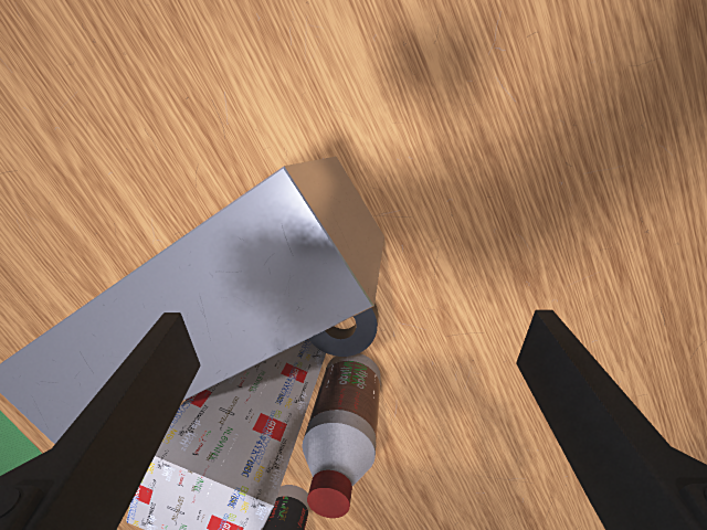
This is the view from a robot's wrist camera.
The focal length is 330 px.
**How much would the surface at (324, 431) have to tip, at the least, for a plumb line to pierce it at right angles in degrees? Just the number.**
58

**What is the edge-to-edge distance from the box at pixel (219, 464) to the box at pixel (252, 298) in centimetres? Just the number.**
0.6

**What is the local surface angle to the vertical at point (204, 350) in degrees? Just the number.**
90

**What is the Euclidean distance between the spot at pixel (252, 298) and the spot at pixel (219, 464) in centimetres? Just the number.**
10.7

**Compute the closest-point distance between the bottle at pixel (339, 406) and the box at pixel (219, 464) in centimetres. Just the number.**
0.7

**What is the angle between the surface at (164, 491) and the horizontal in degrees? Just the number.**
0

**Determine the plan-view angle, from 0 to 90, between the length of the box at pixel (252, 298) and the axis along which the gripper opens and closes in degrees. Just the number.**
31

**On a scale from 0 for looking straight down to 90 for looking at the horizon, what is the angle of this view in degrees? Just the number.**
21

